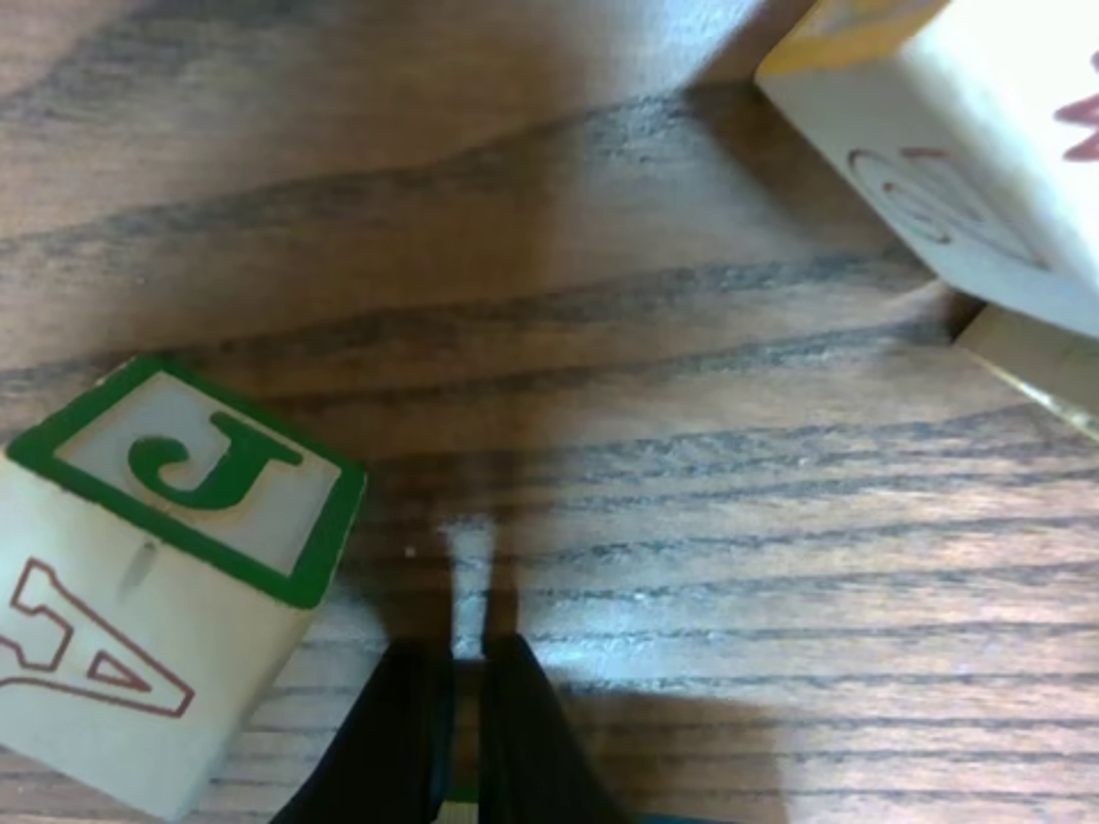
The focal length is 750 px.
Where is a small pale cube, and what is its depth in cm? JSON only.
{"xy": [165, 511], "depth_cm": 6.4}
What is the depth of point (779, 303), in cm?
7.9
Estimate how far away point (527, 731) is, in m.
0.068
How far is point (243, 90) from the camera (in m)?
0.076
